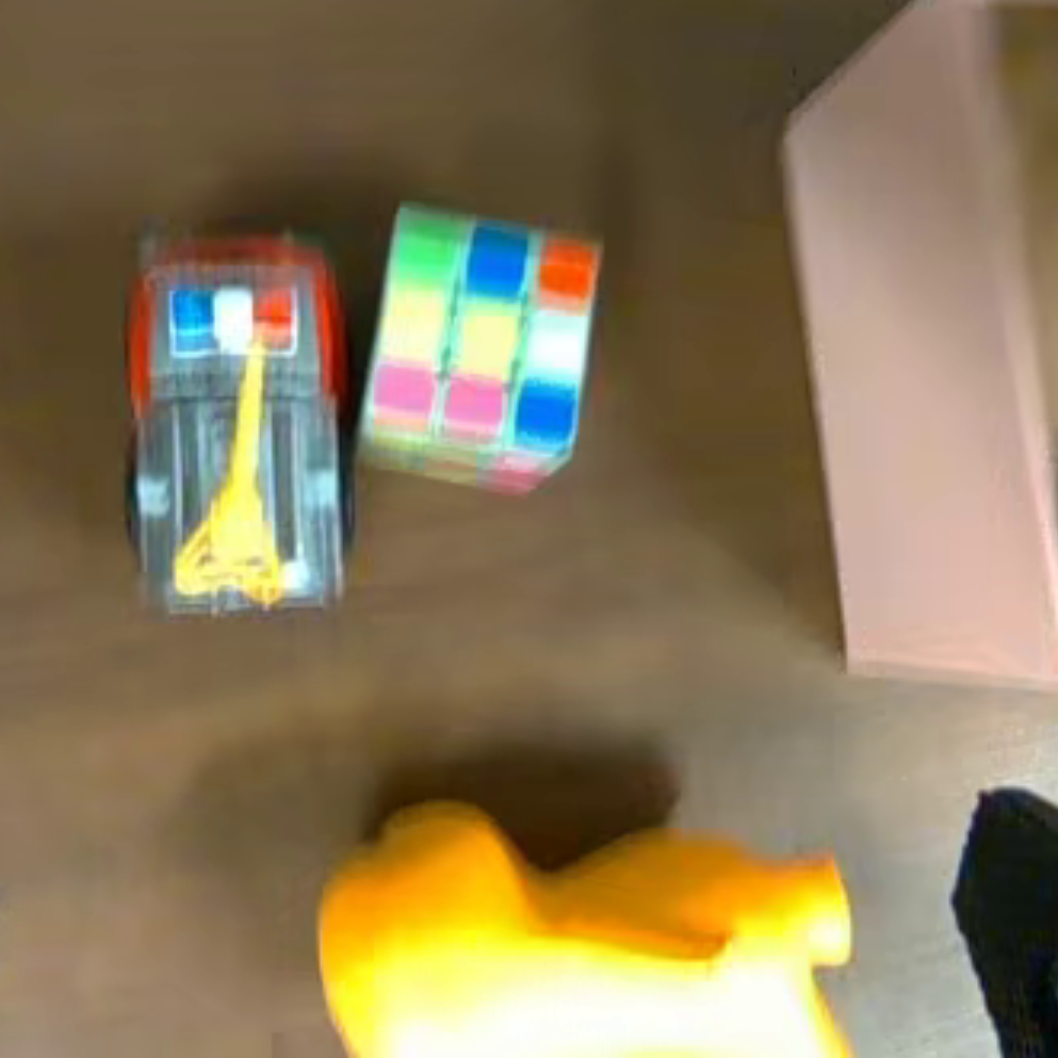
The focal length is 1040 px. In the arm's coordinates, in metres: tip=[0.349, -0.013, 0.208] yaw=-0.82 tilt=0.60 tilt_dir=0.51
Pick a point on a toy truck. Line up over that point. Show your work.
Toy truck: pixel (231, 417)
Going straight down, the gripper lands at: (355, 684)
Error right in the picture ~ -0.034 m
Error up in the picture ~ 0.066 m
Picture right, in the arm's axes = (cos(yaw), sin(yaw)) = (cos(-0.82), sin(-0.82)) = (0.682, -0.731)
Picture up, in the arm's axes = (-sin(yaw), cos(yaw)) = (0.731, 0.682)
Move = error right * picture right + error up * picture up = -0.034 * (0.682, -0.731) + 0.066 * (0.731, 0.682) = (0.025, 0.070) m
Goal = tip + move = (0.349, -0.013) + (0.025, 0.070) = (0.374, 0.057) m
Length of the move = sqrt(0.025**2 + 0.070**2) = 0.074 m
Lined up before moving (within 0.02 m)? 0.074 >= 0.02, so no
